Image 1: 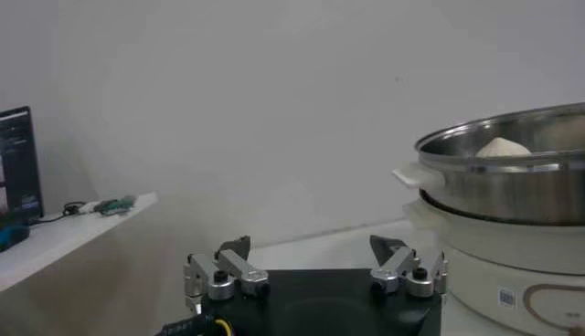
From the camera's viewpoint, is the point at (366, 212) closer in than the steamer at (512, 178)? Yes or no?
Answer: No.
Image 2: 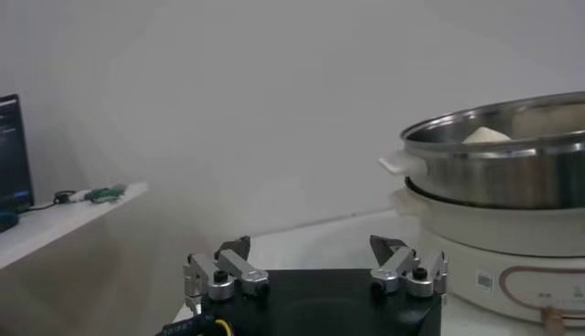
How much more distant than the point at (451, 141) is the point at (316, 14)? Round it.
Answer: 14 centimeters.
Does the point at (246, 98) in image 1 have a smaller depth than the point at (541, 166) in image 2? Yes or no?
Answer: No.
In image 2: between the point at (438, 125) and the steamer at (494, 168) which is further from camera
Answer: The point at (438, 125).
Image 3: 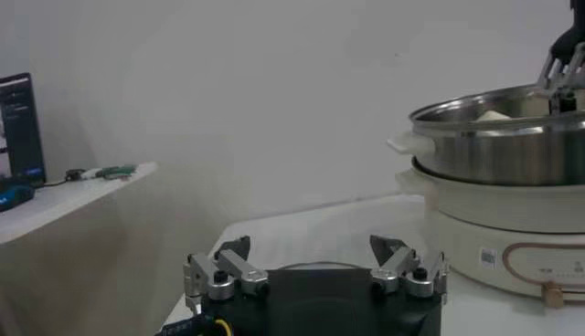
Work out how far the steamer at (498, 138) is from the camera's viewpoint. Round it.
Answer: 32 centimeters.
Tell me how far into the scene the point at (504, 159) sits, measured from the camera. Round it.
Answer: 32 centimeters.
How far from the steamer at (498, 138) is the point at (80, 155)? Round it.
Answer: 91 centimeters.
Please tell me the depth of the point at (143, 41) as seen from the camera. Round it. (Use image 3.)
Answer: 70 centimeters.
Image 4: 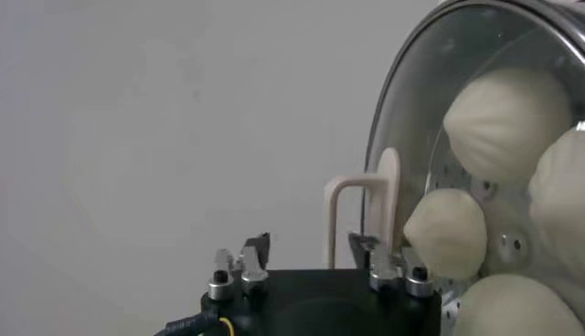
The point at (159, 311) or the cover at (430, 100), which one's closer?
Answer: The cover at (430, 100).
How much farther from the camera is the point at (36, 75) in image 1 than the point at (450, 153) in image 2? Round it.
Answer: 38 centimeters.
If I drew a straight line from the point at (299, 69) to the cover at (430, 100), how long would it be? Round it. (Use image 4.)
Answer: 26 centimeters.
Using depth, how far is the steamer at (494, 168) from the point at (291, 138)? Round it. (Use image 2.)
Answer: 47 centimeters.
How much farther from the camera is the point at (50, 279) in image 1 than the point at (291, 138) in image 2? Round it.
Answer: 13 centimeters.
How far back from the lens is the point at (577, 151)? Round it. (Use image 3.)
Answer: 29 centimeters.
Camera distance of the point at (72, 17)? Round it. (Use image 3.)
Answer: 70 centimeters.
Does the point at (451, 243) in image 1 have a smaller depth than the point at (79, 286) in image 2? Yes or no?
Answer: Yes.
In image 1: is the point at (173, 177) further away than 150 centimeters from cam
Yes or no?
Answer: No.
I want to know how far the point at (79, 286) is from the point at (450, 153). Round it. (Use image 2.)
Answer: 102 centimeters.
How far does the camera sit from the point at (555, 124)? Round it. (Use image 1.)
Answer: 48 centimeters.
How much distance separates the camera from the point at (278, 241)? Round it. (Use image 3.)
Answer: 65 centimeters.
